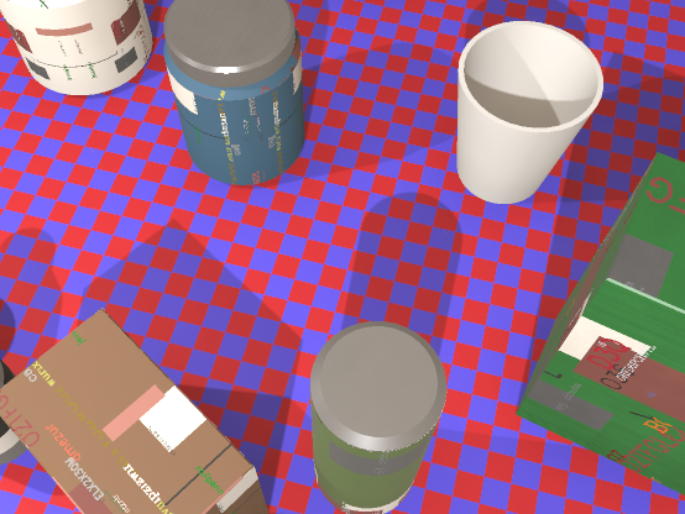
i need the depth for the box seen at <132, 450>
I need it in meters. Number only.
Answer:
0.332
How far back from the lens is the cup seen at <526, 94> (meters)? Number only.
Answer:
0.500
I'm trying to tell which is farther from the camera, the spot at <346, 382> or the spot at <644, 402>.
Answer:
spot at <644, 402>
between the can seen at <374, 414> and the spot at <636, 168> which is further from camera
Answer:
spot at <636, 168>
